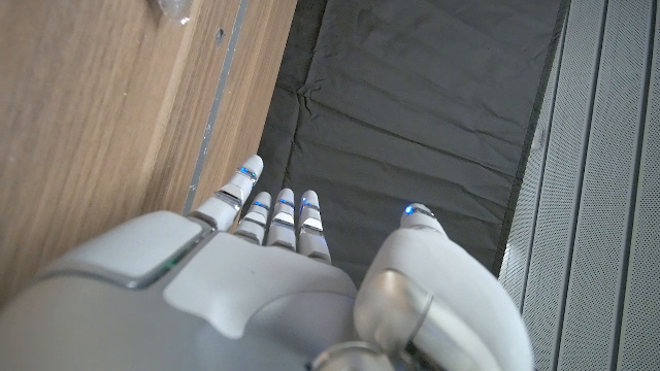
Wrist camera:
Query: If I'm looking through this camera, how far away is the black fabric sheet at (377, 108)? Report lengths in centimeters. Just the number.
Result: 68.4
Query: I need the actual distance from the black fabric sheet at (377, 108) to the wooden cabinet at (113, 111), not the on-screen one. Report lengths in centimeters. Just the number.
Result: 64.6
